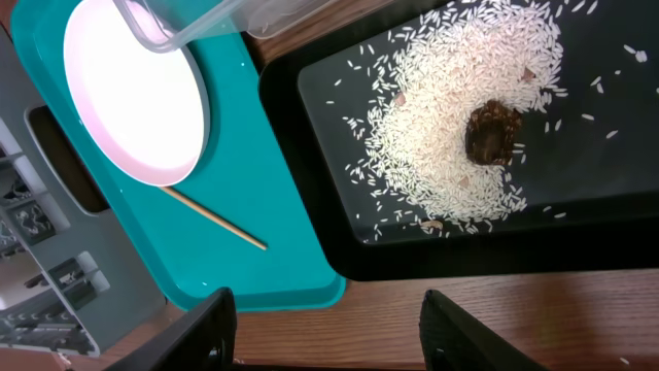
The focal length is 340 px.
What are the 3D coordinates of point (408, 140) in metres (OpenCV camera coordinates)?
(0.062, -0.033, 0.253)

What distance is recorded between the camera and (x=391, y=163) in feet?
0.875

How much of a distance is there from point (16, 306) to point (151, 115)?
0.426 metres

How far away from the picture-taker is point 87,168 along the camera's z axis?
0.459 m

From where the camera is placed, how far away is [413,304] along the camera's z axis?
1.046 ft

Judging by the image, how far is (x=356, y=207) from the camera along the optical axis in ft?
0.979

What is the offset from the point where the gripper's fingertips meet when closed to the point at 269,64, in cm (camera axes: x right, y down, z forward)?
(-4.0, -11.8, 13.7)

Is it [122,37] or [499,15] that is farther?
[122,37]

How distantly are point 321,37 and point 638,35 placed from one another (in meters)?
0.180

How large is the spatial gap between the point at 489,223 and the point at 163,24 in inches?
10.17

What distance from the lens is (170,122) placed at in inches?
13.59

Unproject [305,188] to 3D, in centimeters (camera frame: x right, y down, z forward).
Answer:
(-1.7, 0.3, 27.5)

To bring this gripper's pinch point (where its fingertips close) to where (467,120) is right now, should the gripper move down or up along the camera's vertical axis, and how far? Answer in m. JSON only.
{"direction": "up", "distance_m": 0.079}

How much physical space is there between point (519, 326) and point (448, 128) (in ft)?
0.603

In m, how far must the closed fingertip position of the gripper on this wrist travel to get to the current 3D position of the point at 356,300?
0.268

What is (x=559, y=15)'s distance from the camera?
7.43 inches

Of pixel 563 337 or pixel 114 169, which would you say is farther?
pixel 114 169

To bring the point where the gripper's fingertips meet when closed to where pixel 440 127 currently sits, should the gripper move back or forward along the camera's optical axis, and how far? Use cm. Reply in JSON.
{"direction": "forward", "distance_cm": 14.4}

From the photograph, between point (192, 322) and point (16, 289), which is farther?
point (16, 289)

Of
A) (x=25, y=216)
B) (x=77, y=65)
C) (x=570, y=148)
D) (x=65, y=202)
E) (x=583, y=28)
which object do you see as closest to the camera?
(x=583, y=28)

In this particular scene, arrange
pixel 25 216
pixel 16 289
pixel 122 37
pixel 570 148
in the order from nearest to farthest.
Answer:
1. pixel 570 148
2. pixel 122 37
3. pixel 25 216
4. pixel 16 289

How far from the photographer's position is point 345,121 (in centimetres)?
27.0

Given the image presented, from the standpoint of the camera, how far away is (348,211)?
0.304m

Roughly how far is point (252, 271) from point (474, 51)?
0.317m

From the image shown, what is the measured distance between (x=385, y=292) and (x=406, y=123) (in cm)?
17.0

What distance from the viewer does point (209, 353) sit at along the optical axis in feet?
0.254

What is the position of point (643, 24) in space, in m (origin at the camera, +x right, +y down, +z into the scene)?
(0.169, -0.085, 0.177)
